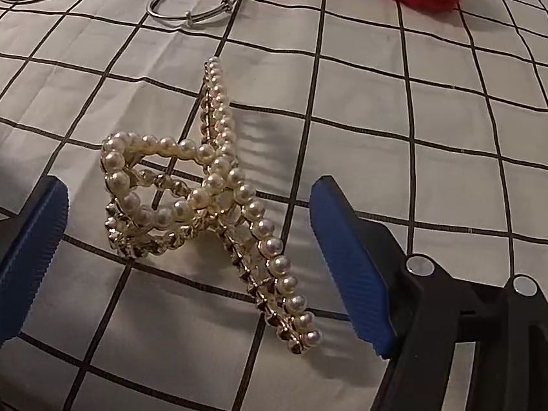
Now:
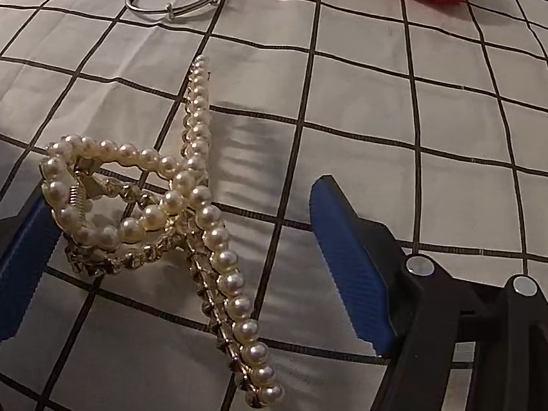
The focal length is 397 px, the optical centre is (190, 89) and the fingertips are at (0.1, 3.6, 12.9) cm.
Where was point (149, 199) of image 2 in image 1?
[180, 186]
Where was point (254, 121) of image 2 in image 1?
[265, 118]
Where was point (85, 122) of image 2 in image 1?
[116, 117]
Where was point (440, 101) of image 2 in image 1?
[433, 99]
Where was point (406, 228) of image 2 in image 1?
[402, 207]
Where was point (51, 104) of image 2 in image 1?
[84, 101]
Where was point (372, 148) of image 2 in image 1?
[371, 140]
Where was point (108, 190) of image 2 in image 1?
[144, 180]
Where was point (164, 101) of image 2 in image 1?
[187, 98]
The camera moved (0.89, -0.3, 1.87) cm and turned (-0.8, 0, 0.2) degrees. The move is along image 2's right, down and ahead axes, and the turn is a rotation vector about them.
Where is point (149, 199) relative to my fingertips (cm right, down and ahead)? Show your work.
Same point in image 1: (180, 186)
Lens distortion: small
With the camera's turn undone = (180, 186) rotated by (0.8, 0, -0.2) degrees = (180, 180)
Parallax in x = 180 - 149 = 31 px
Pixels from centre = 180 - 190 = -10 px
Depth = (focal length * move right - pixels from centre * move ahead) / parallax = (397 * 0.89 - (-10) * 1.87) / 31 = (353.33 - (-18.7)) / 31 = 372.03 / 31 = 12.0 cm
Right of the camera = (x - centre x) * depth / focal length = (149 - 190) * 12.0 / 397 = -1.2 cm
Down from the camera = (y - centre y) * depth / focal length = (199 - 89) * 12.0 / 397 = 3.3 cm
Offset = (right, down, depth) - fingertips = (-1.2, 3.3, 12.0) - (0.1, 3.6, 12.9) = (-1.3, -0.3, -0.9) cm
Between the fingers? yes
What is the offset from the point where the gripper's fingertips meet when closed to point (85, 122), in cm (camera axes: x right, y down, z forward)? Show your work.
Same point in image 1: (116, 117)
Lens distortion: small
With the camera's turn undone = (116, 117) rotated by (0.8, 0, -0.2) degrees = (116, 112)
Parallax in x = 116 - 85 = 31 px
Pixels from centre = 116 - 190 = -74 px
Depth = (focal length * move right - pixels from centre * move ahead) / parallax = (397 * 0.89 - (-74) * 1.87) / 31 = (353.33 - (-138.38)) / 31 = 491.71 / 31 = 15.9 cm
Right of the camera = (x - centre x) * depth / focal length = (85 - 190) * 15.9 / 397 = -4.2 cm
Down from the camera = (y - centre y) * depth / focal length = (122 - 89) * 15.9 / 397 = 1.3 cm
Offset = (right, down, depth) - fingertips = (-4.2, 1.3, 15.9) - (0.1, 3.6, 12.9) = (-4.3, -2.3, 3.0) cm
Between the fingers? no
